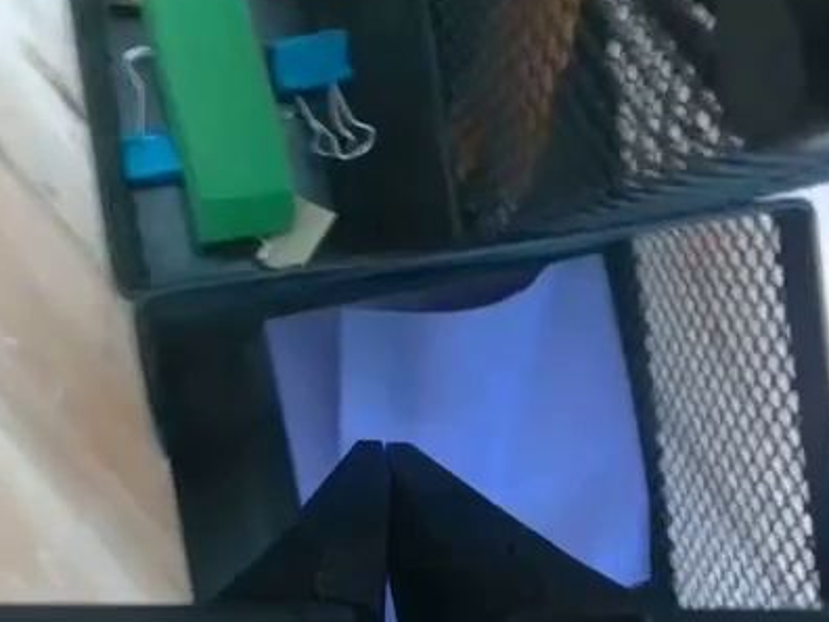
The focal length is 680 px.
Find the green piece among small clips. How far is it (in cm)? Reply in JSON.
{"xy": [225, 103], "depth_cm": 12.7}
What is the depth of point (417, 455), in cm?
10.0
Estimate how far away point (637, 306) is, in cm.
15.4
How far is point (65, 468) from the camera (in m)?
0.135
